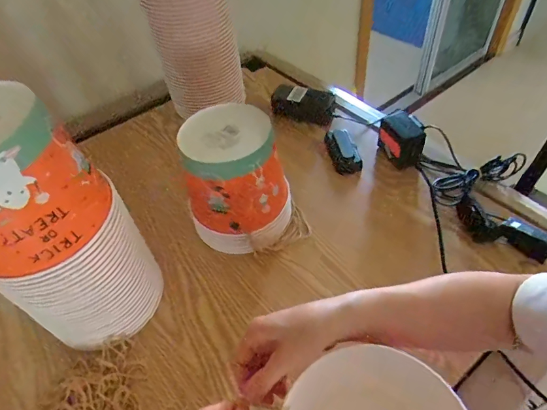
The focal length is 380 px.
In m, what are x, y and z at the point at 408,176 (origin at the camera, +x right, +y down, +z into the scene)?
(0.243, -0.051, 0.684)

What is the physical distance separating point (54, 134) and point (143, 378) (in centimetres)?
31.9

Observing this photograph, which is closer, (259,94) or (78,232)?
(78,232)

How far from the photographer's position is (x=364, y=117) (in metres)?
0.83

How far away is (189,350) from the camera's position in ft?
1.67

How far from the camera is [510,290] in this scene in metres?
0.40

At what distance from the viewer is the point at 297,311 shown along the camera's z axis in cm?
36.4

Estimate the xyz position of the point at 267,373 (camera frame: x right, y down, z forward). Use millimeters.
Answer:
(-5, 156, 352)

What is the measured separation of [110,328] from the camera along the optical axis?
496 mm

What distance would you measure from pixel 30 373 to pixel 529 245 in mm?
729

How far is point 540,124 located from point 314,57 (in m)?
0.77

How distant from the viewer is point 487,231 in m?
0.58

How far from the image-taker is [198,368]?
1.632 feet

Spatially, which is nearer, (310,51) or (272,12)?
(272,12)

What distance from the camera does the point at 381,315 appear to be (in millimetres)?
373

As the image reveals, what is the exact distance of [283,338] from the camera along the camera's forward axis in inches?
14.04

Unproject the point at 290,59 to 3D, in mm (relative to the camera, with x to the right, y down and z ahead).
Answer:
(63, -543, 1410)

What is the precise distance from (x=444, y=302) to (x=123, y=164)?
749 mm

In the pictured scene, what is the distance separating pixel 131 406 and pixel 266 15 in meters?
1.15

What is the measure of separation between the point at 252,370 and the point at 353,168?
0.45m

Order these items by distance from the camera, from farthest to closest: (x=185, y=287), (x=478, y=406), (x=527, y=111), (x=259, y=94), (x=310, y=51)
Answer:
(x=310, y=51)
(x=527, y=111)
(x=259, y=94)
(x=185, y=287)
(x=478, y=406)

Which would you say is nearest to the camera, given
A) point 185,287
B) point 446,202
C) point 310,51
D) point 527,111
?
point 185,287

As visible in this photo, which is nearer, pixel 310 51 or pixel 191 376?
pixel 191 376
